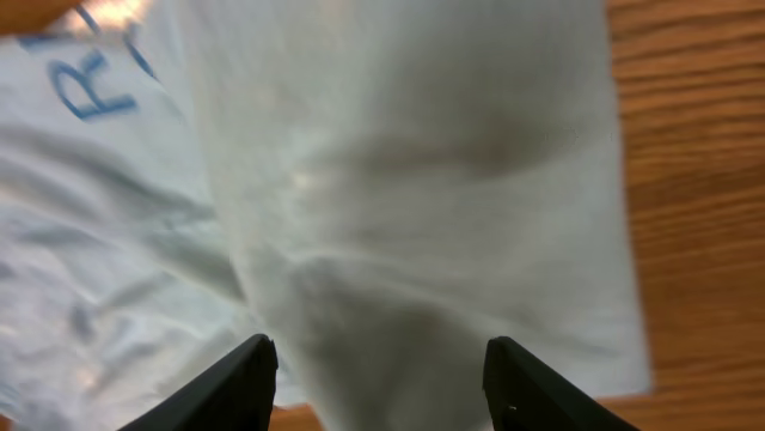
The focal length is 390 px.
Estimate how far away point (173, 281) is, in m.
0.211
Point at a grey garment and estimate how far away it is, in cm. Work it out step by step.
Location: (408, 121)
Endpoints: (226, 227), (620, 179)
Size in pixels = sqrt((620 - 226)^2 + (227 - 179)^2) = 397 px
Actual size: about 17.9 cm
Distance from the camera = focal length * actual size / size in pixels = 390 * 17.9 / 397 = 17.6 cm
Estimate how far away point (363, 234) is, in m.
0.177
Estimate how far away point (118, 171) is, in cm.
19.8
